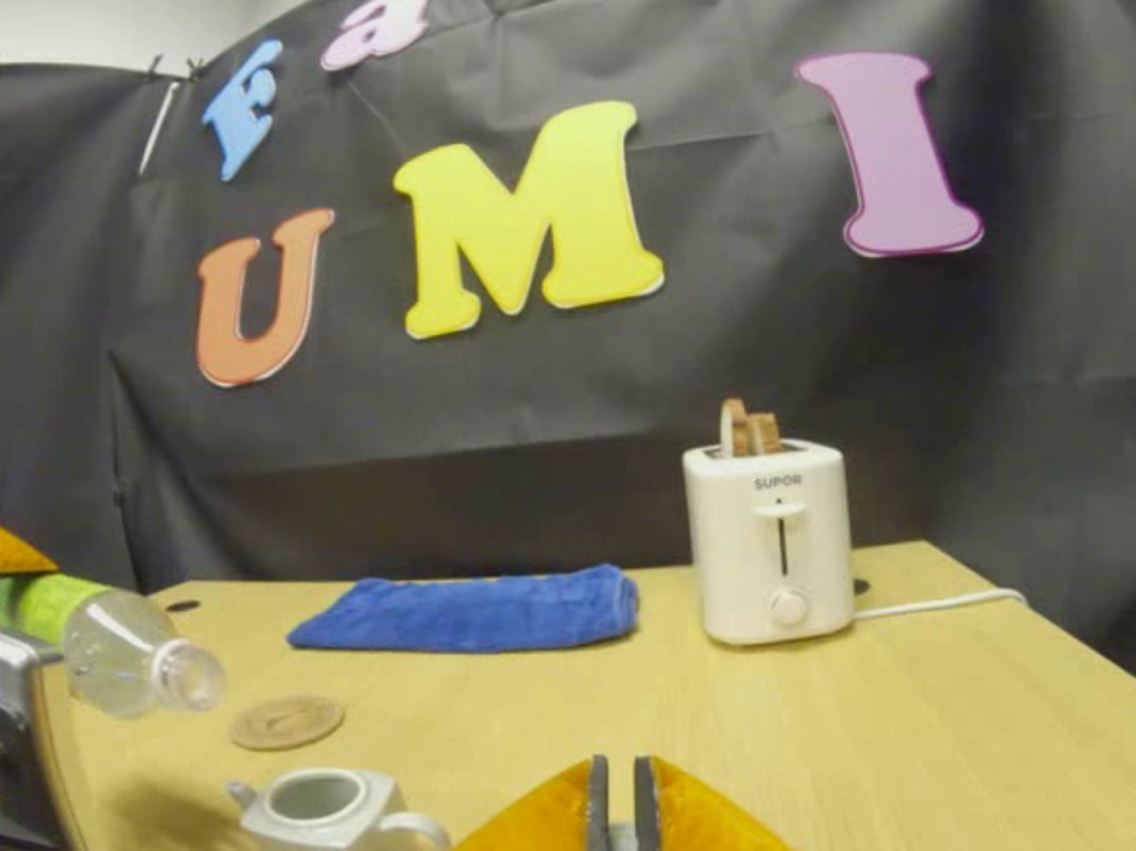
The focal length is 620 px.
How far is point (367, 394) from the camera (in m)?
0.789
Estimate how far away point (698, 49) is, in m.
0.626
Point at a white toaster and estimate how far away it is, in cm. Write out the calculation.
Location: (768, 499)
Edge pixels: (693, 549), (848, 533)
Apparent size = sqrt((848 - 693)^2 + (549 - 533)^2) = 156 px
Real size ≈ 12.1 cm
Depth = focal length * real size / apparent size = 620 * 12.1 / 156 = 48.1 cm
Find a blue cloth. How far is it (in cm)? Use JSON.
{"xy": [517, 612], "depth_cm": 57.4}
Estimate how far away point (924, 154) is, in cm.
53.4
